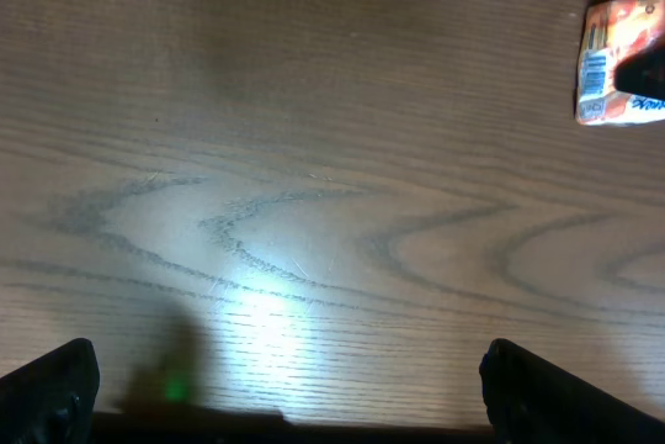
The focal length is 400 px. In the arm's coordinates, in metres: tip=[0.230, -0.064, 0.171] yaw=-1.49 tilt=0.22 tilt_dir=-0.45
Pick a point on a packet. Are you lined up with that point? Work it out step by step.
Packet: at (626, 25)
Spot straight below the gripper: (253, 202)
Gap right in the image ≈ 0.233 m
Gap up in the image ≈ 0.116 m
Image right, in the arm's axes = (cos(yaw), sin(yaw)) = (cos(-1.49), sin(-1.49)) = (0.081, -0.997)
Image up, in the arm's axes = (-sin(yaw), cos(yaw)) = (0.997, 0.081)
Move = gap right * image right + gap up * image up = 0.233 * (0.081, -0.997) + 0.116 * (0.997, 0.081) = (0.135, -0.223) m
New position = tip + move = (0.230, -0.064) + (0.135, -0.223) = (0.365, -0.287) m
Length of the move = sqrt(0.135^2 + (-0.223)^2) = 0.261 m
Lined up (within 0.02 m)? 0.261 >= 0.02, so no
